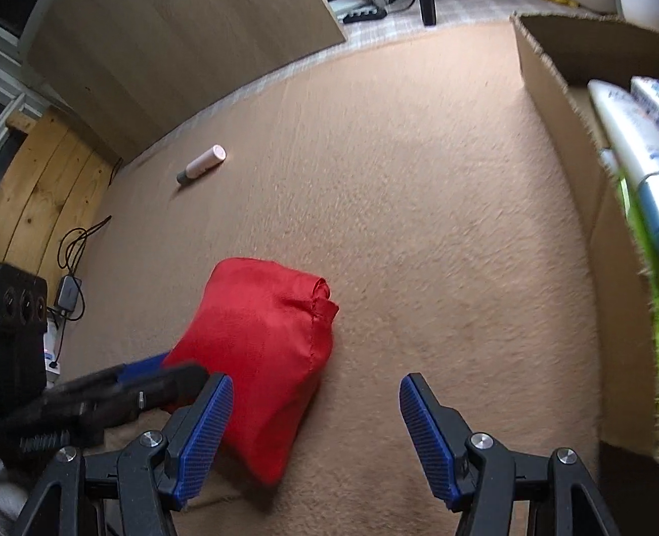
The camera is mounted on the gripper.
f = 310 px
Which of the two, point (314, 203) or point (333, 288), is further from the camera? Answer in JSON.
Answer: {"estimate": "point (314, 203)"}
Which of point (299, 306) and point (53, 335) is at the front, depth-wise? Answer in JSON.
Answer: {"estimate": "point (299, 306)"}
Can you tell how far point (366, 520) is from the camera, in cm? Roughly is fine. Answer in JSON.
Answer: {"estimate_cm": 12}
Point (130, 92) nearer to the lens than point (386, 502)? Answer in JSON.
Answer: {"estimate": false}
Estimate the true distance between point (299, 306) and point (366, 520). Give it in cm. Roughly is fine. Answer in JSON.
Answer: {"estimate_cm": 12}
